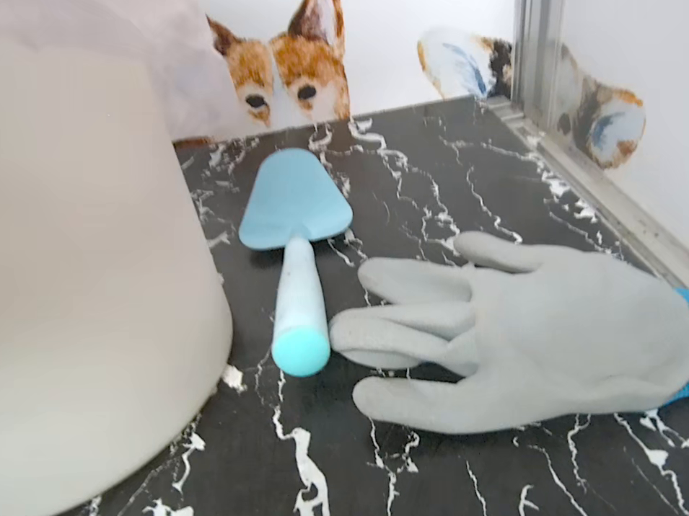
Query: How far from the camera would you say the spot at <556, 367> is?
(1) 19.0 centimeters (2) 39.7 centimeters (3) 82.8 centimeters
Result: 1
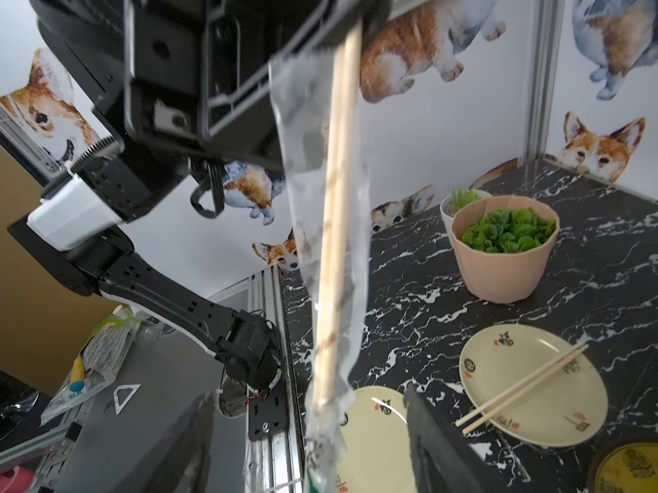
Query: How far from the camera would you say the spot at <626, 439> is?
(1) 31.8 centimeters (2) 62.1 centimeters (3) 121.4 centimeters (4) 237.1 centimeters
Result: 1
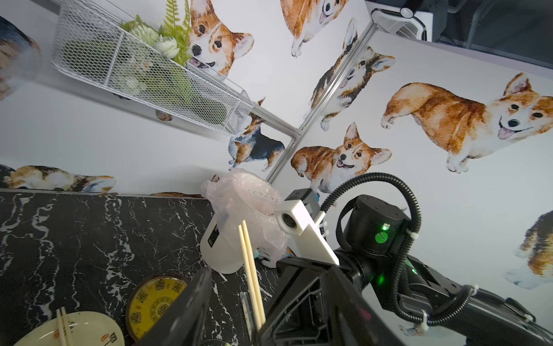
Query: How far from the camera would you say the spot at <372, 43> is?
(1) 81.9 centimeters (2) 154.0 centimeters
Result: 1
